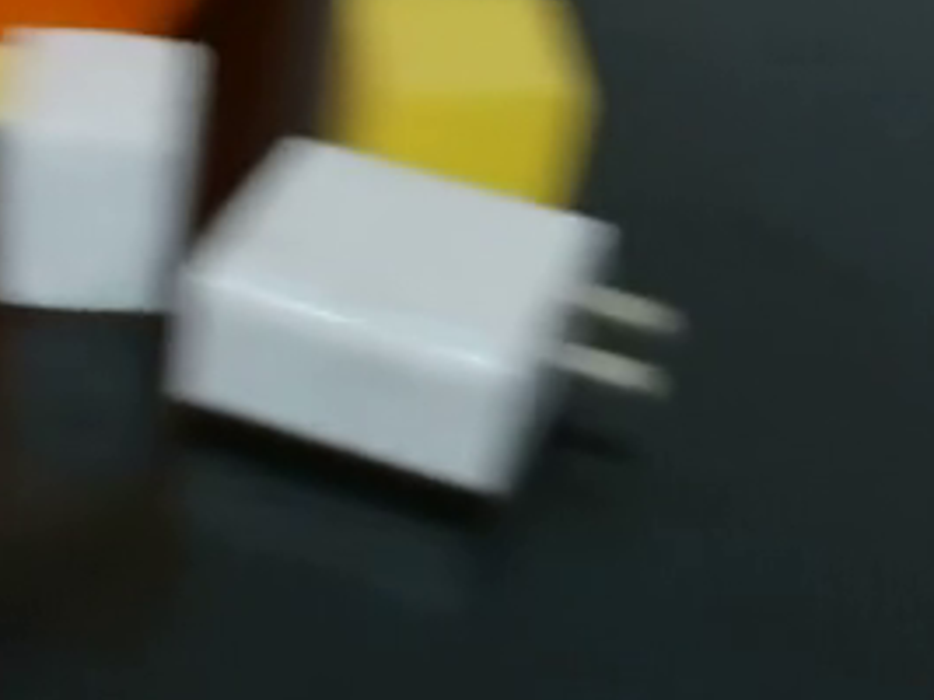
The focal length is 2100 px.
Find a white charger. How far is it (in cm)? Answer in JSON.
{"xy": [390, 313], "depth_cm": 31.4}
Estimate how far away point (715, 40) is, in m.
0.450
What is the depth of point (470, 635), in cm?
30.3
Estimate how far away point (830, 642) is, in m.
0.313
